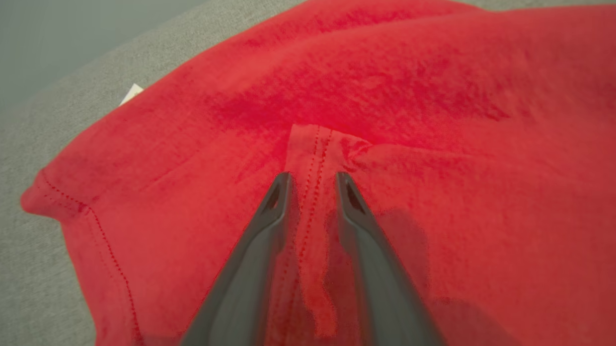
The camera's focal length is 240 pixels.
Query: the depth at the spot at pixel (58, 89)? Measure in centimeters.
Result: Looks like 19.1 cm.
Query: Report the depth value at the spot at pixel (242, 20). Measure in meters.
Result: 0.177 m, roughly.
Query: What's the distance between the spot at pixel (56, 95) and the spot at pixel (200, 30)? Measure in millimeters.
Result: ~136 mm
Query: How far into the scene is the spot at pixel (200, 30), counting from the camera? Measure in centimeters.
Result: 18.3 cm.
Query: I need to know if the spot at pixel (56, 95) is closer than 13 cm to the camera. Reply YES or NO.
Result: NO
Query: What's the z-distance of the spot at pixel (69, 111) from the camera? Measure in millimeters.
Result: Looks like 174 mm.
